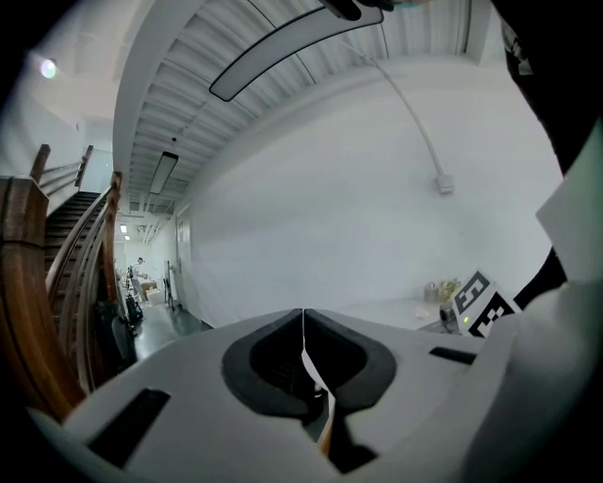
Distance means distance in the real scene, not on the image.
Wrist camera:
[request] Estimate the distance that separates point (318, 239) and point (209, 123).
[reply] 172.3cm
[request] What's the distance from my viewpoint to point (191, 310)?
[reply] 222.3cm
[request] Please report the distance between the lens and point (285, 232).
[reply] 103.7cm
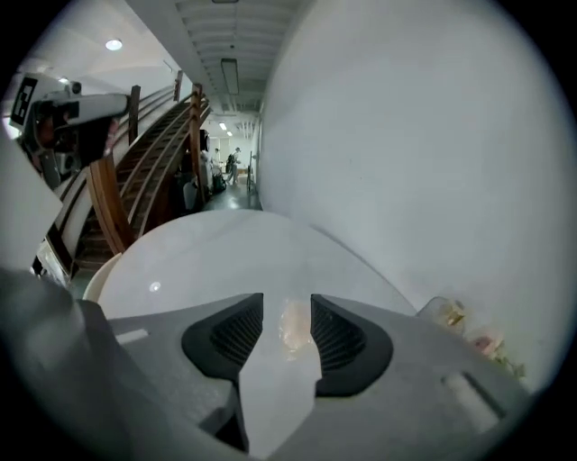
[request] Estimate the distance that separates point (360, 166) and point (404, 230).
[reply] 18.1cm
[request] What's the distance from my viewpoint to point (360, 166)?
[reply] 28.8cm
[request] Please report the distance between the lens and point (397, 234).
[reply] 21.0cm
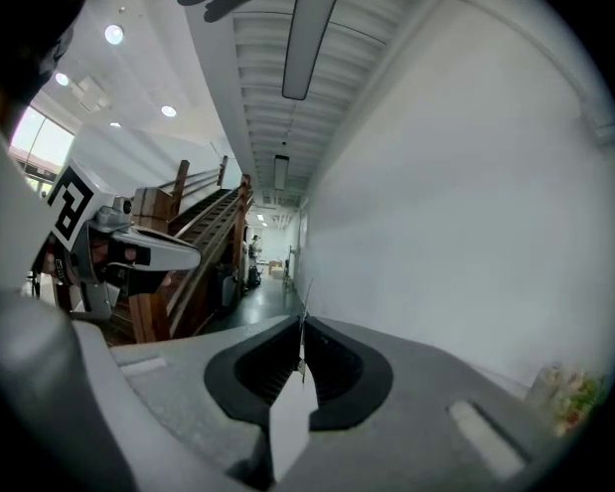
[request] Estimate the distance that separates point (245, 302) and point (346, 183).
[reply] 256.8cm
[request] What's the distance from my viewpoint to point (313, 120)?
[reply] 144.0cm
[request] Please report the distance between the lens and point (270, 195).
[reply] 366.0cm
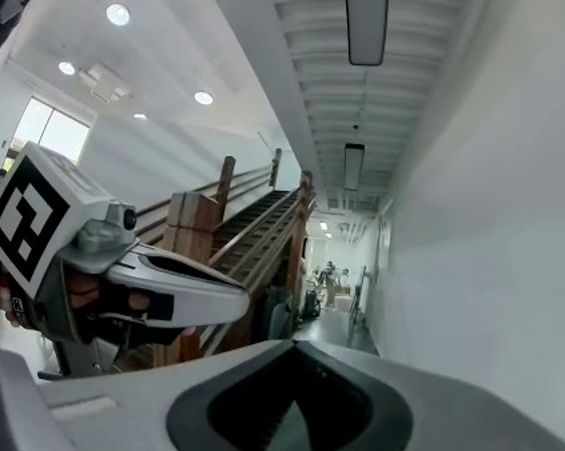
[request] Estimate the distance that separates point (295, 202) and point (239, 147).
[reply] 199.6cm
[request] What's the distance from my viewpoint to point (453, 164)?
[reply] 93.3cm
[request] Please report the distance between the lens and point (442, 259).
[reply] 97.9cm
